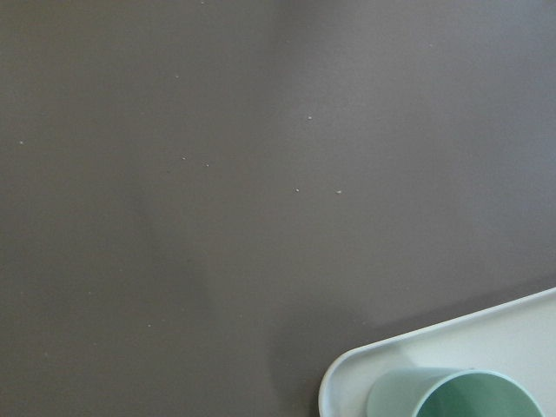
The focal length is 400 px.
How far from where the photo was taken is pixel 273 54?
319mm

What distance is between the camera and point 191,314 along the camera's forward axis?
0.27m

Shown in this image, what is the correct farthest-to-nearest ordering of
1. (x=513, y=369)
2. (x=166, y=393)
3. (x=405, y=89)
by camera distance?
(x=405, y=89) → (x=513, y=369) → (x=166, y=393)

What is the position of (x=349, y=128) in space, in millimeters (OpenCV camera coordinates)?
(55, -64, 313)

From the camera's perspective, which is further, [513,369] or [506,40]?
[506,40]

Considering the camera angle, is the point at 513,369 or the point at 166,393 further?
the point at 513,369

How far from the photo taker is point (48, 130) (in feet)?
0.92

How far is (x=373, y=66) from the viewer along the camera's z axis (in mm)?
329

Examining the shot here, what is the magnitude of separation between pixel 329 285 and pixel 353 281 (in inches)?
0.68

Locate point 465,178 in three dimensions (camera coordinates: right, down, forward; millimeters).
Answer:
(146, -25, 317)

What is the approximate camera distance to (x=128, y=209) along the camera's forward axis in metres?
0.28

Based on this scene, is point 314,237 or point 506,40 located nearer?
point 314,237

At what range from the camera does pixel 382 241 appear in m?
0.30

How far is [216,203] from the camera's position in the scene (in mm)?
285

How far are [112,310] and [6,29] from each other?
0.722 feet

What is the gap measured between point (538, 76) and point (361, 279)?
24.3cm

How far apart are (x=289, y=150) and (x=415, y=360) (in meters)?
0.17

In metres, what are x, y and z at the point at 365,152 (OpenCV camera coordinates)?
(0.067, -0.045, 0.310)

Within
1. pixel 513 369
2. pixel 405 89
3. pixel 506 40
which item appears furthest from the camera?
pixel 506 40

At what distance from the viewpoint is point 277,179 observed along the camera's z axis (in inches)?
11.64

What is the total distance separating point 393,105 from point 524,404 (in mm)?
221

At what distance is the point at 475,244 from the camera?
0.30m

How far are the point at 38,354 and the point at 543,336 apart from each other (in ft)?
1.13
